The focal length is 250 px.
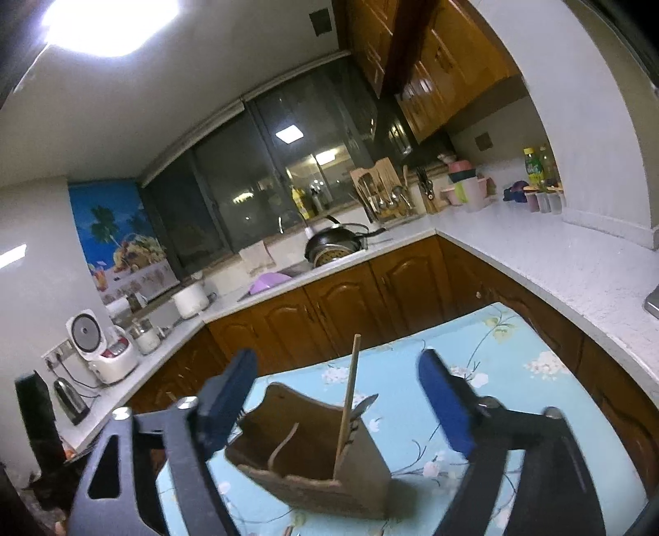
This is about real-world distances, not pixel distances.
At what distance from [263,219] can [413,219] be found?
1127 mm

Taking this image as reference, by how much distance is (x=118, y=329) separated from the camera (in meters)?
1.187

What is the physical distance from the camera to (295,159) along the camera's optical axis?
5.713ft

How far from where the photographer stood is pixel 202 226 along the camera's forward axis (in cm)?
197.9

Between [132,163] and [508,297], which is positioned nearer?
[508,297]

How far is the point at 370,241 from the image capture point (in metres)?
1.372

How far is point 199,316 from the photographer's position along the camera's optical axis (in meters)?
1.587

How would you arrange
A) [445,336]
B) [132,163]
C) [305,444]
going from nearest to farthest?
1. [305,444]
2. [445,336]
3. [132,163]

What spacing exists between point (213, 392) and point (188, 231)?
236.9cm

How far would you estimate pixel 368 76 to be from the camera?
1.349 metres

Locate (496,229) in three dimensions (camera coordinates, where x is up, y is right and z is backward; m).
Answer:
(0.185, 0.550, -0.728)

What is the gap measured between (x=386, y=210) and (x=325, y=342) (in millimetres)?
837

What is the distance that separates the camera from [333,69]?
1462 mm

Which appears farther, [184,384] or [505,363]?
[184,384]

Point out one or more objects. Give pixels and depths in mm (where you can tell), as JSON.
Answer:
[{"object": "wooden chopstick", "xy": [347, 396]}, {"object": "holder", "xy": [313, 465], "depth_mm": 220}]

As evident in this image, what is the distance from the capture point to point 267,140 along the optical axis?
171.2 centimetres

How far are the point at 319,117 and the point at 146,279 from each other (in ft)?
6.328

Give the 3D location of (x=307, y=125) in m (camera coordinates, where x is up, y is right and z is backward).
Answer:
(1.188, -0.207, -1.651)
